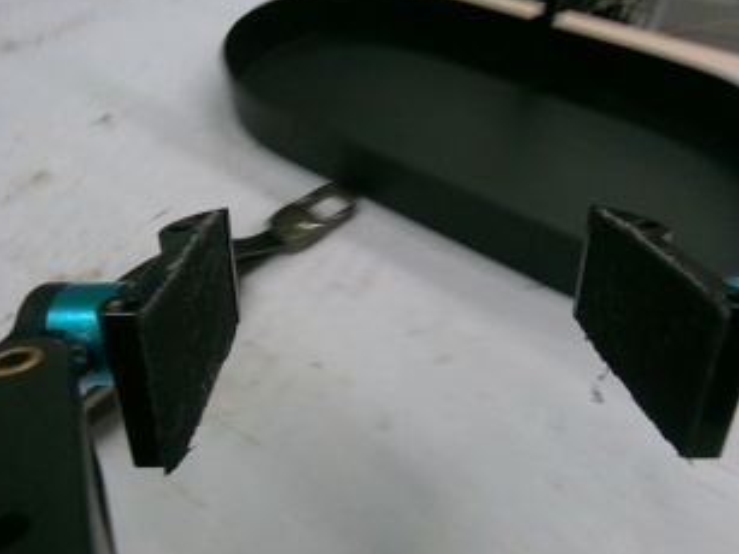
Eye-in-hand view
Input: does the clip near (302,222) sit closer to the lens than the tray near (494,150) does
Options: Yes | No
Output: Yes
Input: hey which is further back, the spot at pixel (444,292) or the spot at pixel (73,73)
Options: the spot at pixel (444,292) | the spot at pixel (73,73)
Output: the spot at pixel (73,73)
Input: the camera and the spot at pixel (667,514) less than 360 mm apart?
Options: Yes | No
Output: Yes
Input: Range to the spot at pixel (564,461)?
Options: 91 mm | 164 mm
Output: 164 mm
